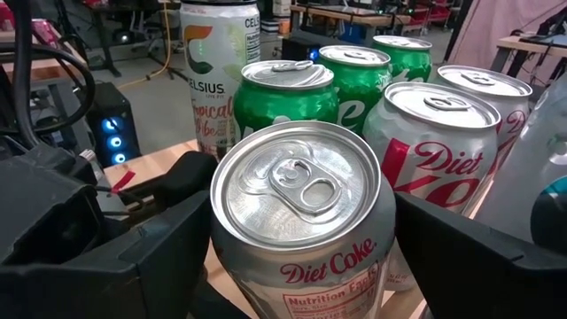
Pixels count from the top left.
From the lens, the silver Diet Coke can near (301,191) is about 3.6 in away.
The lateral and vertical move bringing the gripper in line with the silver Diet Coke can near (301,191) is 0.2 in to the left and 0.5 in up.
